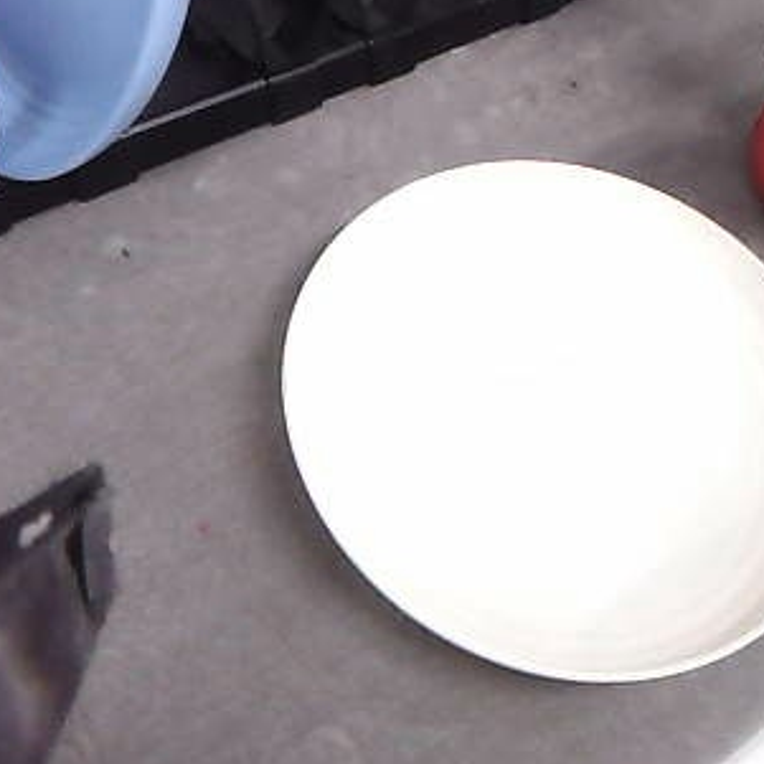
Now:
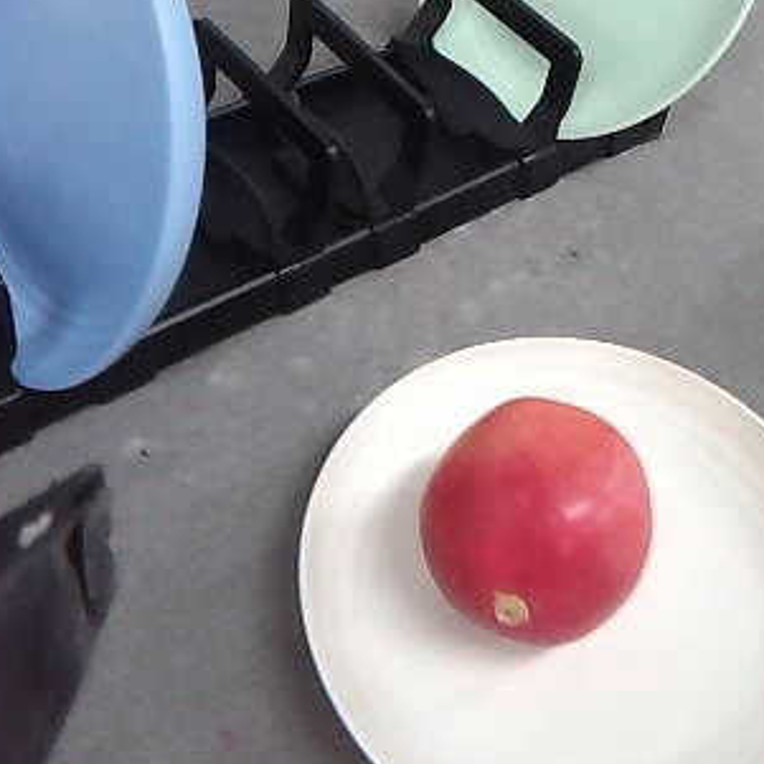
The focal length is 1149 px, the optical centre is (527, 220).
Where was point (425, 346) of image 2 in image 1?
[417, 165]
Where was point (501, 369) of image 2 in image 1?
[494, 188]
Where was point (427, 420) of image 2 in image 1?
[416, 238]
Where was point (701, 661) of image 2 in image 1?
[678, 485]
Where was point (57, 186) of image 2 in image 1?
out of view
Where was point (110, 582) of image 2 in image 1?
on the gripper
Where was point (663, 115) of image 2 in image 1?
out of view
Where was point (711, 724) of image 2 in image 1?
[684, 544]
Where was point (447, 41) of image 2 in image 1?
out of view
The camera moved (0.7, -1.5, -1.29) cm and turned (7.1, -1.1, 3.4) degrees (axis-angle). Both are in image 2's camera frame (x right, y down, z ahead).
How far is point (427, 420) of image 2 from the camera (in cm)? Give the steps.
Match in image 1: (416, 238)
Lens distortion: small
Without the rotation = (416, 238) rotated by (-7.1, 1.1, -3.4) degrees = (443, 387)
Shift in y = 387 - 420 = -33 px
Pixels from centre = 387 - 220 = 167 px
Depth = (focal length · move down - pixels from centre · move ahead) / shift = (1149 · (-1.5) - 167 · (-1.29)) / (-33) = (-1723.5 - (-215.43)) / (-33) = -1508.07 / (-33) = 45.7 cm
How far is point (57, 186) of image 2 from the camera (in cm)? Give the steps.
Match in image 1: out of view, so can't triangulate
Depth by eye ≈ 44.5 cm
